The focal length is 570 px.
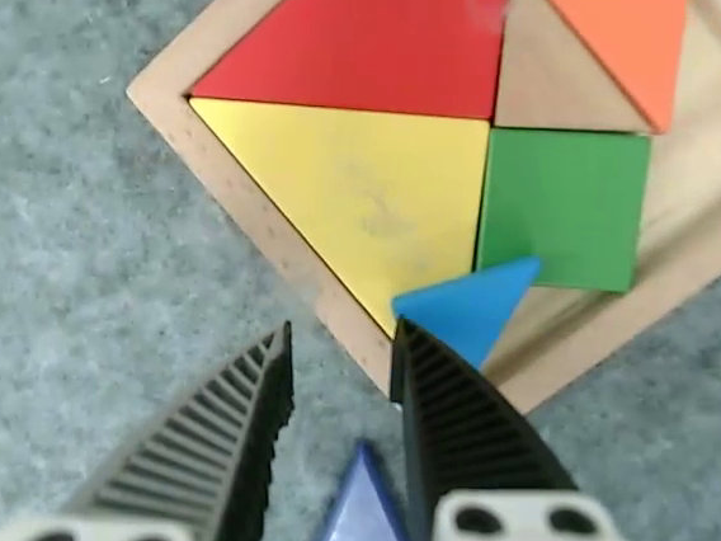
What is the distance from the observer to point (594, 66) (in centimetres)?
12.5

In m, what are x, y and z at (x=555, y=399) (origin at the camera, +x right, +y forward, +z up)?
(0.051, 0.151, -0.034)

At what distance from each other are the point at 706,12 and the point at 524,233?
0.064m

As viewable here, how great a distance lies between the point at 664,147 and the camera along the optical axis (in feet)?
0.446

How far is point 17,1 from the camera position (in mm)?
137

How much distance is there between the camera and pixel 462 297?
132 millimetres

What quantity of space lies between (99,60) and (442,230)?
0.304 ft

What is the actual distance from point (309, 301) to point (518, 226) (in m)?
0.053

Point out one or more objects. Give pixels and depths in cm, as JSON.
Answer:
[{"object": "small blue triangle", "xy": [471, 309], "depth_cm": 13.2}, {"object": "green square", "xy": [564, 207], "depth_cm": 13.2}, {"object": "big red triangle", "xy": [370, 29], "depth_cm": 12.5}, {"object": "big yellow triangle", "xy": [357, 188], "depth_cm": 13.3}]

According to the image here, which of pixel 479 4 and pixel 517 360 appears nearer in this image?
pixel 479 4

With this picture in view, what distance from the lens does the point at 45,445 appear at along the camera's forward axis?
0.534ft

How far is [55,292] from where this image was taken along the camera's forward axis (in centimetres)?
15.2

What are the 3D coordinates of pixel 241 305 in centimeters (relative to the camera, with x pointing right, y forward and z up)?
(-3.1, 15.0, -0.9)

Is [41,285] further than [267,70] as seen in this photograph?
Yes

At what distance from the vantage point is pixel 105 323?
153 millimetres

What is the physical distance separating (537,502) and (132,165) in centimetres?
11.9

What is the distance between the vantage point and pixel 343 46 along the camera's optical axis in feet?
0.414
